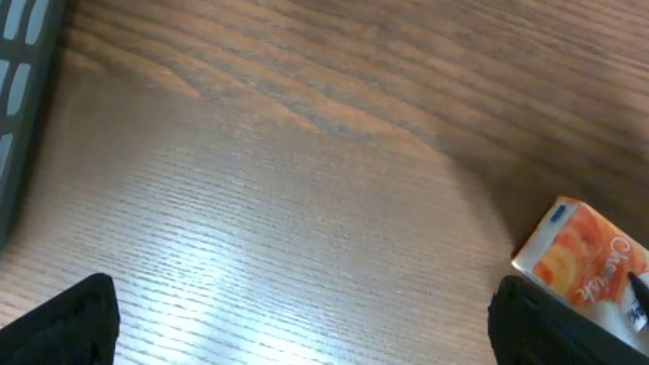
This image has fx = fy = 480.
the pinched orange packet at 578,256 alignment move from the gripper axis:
157 mm to the right, 108 mm down
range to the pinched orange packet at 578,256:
268 mm
